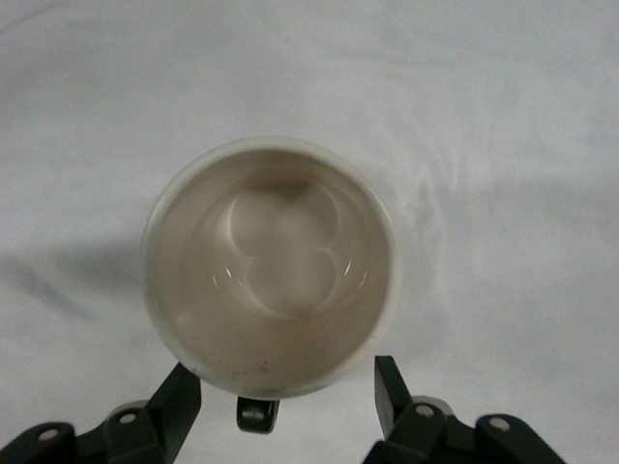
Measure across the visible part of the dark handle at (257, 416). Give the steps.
Real size ≈ 1.9 cm
Edge pixels: (236, 414), (277, 418)
Apparent size = √((277 − 236)² + (418 − 414)²) = 41 px
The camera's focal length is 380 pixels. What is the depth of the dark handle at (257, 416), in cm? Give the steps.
Depth = focal length × real size / apparent size = 380 × 1.9 / 41 = 17.6 cm
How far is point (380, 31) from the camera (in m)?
0.20
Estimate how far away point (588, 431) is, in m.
0.21
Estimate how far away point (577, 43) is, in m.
0.20
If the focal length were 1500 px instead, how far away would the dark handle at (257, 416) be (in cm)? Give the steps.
Depth = focal length × real size / apparent size = 1500 × 1.9 / 41 = 69.5 cm
